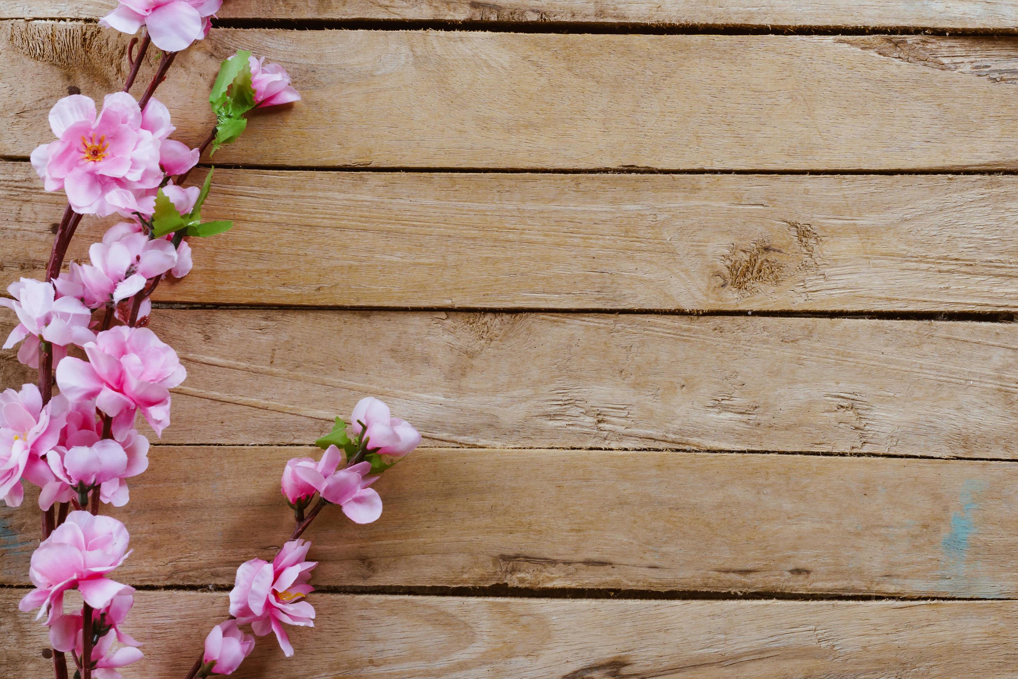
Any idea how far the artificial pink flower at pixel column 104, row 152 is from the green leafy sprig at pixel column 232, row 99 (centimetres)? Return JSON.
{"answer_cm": 4.6}

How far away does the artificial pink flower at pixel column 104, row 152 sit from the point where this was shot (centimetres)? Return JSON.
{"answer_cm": 26.2}

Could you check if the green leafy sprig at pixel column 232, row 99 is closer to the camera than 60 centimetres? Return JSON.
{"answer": true}

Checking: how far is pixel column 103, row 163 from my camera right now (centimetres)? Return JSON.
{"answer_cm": 25.9}

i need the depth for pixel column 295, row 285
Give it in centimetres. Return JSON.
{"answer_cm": 29.6}

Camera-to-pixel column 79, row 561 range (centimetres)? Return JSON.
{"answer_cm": 23.6}

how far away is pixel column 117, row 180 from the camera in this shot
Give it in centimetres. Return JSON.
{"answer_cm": 26.3}

